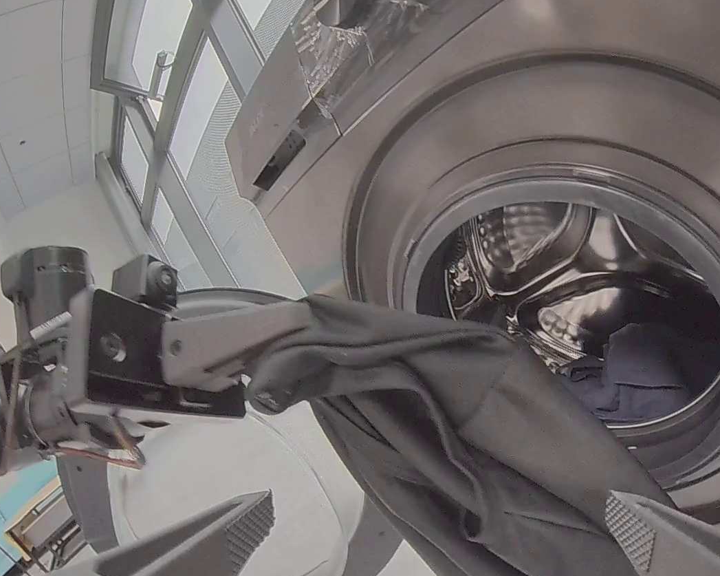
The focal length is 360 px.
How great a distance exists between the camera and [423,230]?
0.940 ft

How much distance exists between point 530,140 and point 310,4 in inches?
8.40

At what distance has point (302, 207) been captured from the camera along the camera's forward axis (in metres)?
0.385

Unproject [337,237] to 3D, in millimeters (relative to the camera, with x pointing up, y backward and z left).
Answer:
(52, -370, 24)

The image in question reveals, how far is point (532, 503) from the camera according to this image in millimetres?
129

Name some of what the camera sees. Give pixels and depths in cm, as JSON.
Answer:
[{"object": "garment", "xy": [485, 451], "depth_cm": 14.1}]

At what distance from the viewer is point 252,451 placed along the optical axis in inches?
13.45

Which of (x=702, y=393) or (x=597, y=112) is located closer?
(x=597, y=112)

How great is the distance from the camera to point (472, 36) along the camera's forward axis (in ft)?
0.594

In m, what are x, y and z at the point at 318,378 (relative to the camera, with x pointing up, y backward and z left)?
(-0.036, -0.144, 0.018)

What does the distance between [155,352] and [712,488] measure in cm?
41.1

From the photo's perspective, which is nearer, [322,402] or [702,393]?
[322,402]

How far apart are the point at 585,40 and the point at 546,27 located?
0.074ft

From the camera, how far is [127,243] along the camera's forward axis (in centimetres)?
348.8

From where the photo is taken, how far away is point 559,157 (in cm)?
19.0

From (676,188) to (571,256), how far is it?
35.7 cm

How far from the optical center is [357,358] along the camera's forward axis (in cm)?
13.9

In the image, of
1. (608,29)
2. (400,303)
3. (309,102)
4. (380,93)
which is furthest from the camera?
(400,303)
